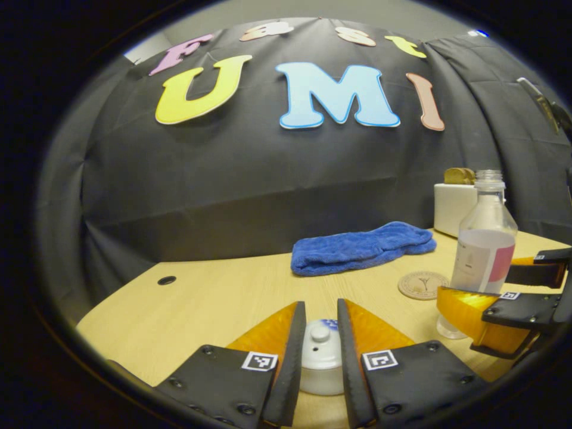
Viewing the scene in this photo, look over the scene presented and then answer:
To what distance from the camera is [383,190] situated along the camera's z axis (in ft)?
1.700

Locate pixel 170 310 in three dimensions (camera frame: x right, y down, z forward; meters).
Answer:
(-0.237, 0.205, 0.276)

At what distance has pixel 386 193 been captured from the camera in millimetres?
520

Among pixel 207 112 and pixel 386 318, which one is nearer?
pixel 386 318

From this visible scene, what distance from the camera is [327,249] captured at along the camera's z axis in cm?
45.0

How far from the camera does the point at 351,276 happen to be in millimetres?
348

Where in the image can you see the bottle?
[484, 250]

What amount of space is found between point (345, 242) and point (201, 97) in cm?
67.9

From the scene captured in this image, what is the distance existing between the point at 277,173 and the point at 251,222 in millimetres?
173

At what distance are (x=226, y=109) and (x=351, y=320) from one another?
24.79 inches

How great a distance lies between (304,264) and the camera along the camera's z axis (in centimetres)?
39.9

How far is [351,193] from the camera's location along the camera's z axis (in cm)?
52.0

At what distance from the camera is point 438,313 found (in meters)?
0.163

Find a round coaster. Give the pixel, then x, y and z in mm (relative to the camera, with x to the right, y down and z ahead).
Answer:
(423, 285), at (228, 138, 240)

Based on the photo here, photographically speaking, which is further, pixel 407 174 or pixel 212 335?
pixel 407 174

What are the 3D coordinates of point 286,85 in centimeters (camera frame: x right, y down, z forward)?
(-1.9, -46.0, 47.2)

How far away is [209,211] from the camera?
20.83 inches

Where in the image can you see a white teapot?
[322,372]

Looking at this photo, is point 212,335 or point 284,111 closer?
point 212,335

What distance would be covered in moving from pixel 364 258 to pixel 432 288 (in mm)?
175

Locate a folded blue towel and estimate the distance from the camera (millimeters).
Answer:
[361,247], 417 millimeters

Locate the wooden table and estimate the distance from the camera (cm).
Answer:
(205, 298), 33.1 cm
